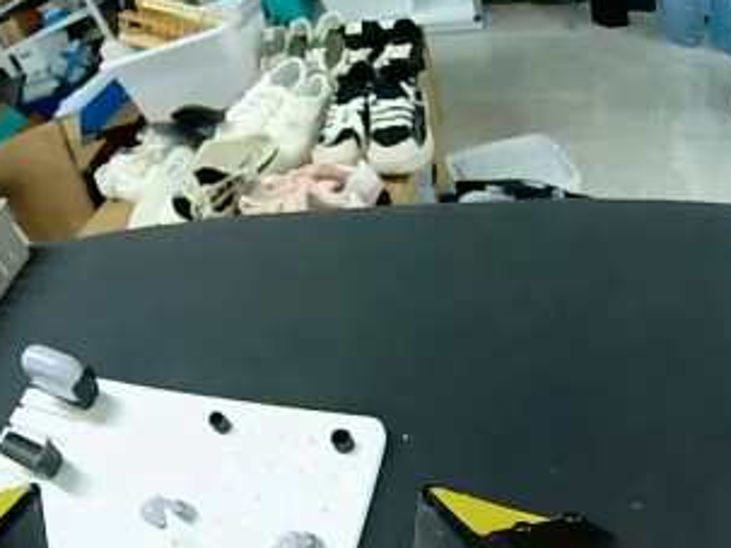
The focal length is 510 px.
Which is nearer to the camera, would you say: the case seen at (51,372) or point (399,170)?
the case seen at (51,372)
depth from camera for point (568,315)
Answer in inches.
12.4 in
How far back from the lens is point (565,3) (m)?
2.646 m
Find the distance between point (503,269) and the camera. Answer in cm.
35.3 cm
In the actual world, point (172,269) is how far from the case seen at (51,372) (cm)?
16.2 cm
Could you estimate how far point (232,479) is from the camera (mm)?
270 mm
